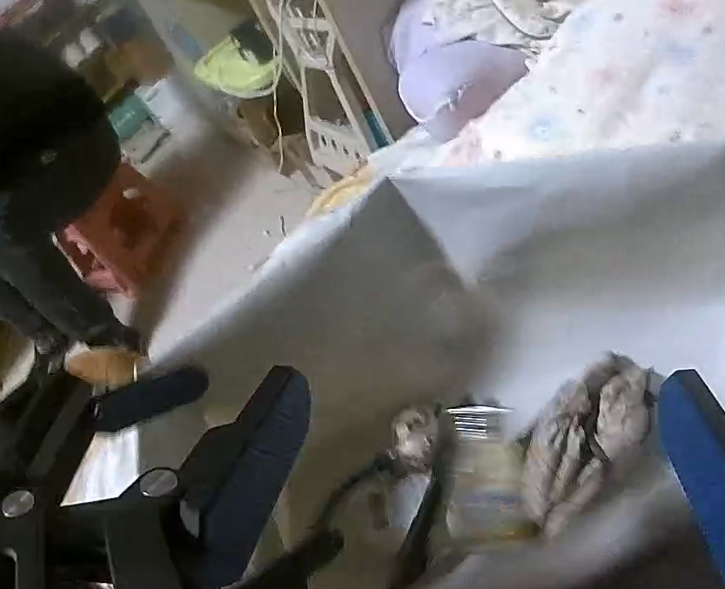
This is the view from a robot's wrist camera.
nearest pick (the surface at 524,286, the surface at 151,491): The surface at 151,491
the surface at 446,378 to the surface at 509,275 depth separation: 46 millimeters
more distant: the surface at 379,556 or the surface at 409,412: The surface at 409,412
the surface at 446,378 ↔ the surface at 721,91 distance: 279 millimeters
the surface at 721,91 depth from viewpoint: 294 millimeters
